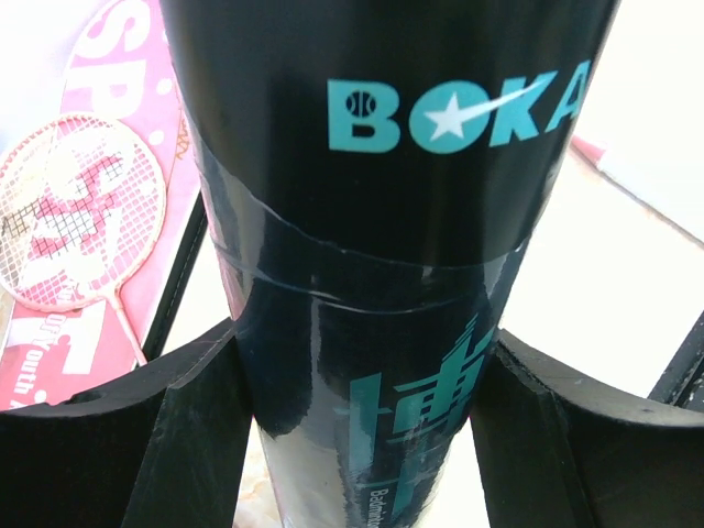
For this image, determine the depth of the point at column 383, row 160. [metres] About 0.056 m
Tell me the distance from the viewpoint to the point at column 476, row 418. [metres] About 0.126 m
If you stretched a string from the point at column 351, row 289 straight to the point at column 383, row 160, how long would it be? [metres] About 0.023 m
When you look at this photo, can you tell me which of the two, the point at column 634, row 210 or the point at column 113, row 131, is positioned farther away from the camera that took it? The point at column 113, row 131
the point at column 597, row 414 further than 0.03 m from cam Yes
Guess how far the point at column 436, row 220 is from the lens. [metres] About 0.062 m
